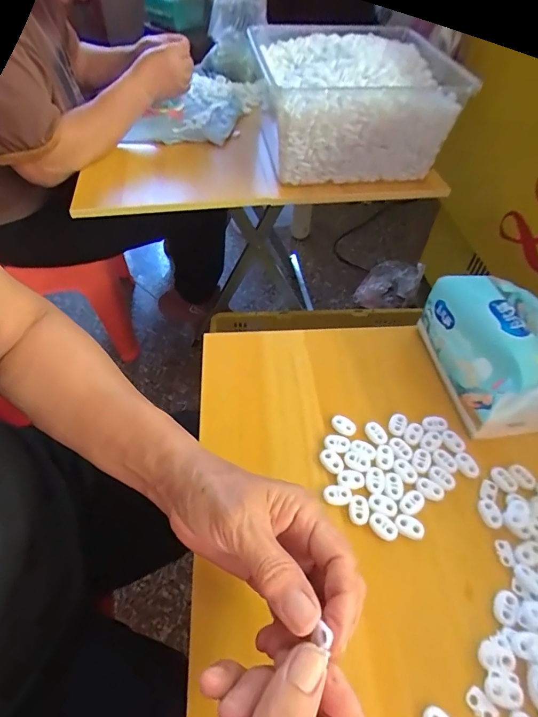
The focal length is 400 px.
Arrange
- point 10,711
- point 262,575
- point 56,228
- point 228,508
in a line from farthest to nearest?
point 56,228 > point 10,711 > point 228,508 > point 262,575

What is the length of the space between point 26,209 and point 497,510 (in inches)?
30.67

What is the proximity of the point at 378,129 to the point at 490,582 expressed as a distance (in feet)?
2.01

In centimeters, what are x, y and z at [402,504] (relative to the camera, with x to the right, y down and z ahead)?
(10.7, 11.7, 32.3)

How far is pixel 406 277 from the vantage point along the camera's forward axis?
46.74 inches

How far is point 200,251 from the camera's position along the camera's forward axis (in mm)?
1019

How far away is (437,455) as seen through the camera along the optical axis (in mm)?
350

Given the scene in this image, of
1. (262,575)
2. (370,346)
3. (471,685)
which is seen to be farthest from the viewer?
(370,346)

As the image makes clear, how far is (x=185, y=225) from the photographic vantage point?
1.00m

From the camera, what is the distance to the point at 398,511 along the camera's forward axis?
0.32m

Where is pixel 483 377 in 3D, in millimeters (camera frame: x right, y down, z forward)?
(185, 17, 347)

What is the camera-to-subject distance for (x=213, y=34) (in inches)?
35.92

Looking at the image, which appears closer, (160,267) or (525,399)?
(525,399)

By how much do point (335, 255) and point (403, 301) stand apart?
0.33 m

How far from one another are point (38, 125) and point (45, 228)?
0.63 m

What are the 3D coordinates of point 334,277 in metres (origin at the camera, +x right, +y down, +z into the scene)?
(0.224, -0.277, 1.383)

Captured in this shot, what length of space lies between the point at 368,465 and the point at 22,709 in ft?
1.05

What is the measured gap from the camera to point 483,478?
1.118 feet

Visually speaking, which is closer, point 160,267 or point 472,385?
point 472,385

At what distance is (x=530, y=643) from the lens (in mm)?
261

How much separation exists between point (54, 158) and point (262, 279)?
60.7 cm

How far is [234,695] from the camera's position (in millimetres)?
188

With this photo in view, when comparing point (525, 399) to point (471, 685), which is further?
point (525, 399)
